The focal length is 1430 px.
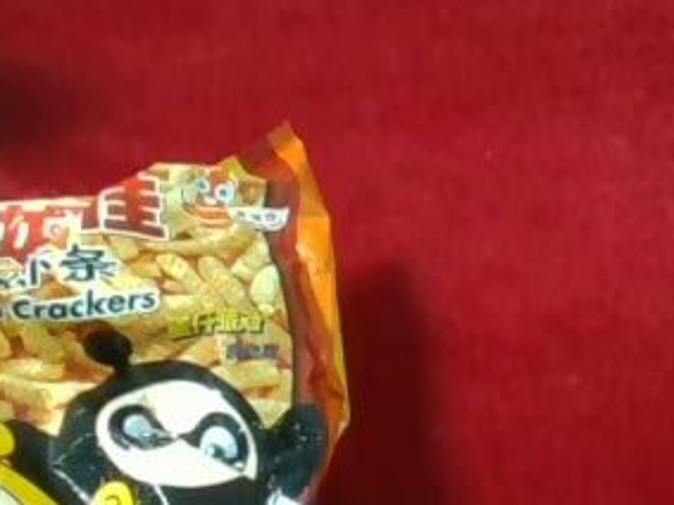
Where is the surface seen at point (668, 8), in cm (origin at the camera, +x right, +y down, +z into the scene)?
(12.6, -9.3, 53.9)

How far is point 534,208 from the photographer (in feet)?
1.574

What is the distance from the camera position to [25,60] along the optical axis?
53.4 cm

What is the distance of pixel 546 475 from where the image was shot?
41.6 centimetres

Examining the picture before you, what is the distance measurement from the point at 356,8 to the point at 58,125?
0.120 m

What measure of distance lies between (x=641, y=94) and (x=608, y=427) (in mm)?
142

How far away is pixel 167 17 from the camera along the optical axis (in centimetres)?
54.6

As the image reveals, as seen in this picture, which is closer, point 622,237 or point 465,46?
point 622,237

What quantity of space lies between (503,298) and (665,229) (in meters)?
0.062

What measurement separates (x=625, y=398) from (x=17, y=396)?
0.179 m

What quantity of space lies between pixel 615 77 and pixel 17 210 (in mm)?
228

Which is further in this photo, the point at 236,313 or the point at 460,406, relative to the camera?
the point at 460,406

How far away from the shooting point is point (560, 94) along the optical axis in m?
0.513

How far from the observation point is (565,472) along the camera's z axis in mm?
416

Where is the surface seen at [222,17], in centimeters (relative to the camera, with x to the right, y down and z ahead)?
(-4.3, -8.9, 54.5)

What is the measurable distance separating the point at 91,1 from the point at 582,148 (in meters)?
0.197

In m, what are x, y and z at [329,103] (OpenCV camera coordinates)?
(-0.003, -0.053, 0.515)

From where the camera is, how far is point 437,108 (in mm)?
511

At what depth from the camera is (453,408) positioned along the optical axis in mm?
432

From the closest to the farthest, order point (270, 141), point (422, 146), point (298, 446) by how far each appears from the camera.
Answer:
point (298, 446) < point (270, 141) < point (422, 146)

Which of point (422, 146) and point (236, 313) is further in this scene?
point (422, 146)

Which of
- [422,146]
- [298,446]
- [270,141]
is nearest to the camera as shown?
[298,446]

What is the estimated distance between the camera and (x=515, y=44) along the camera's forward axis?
53.0 cm
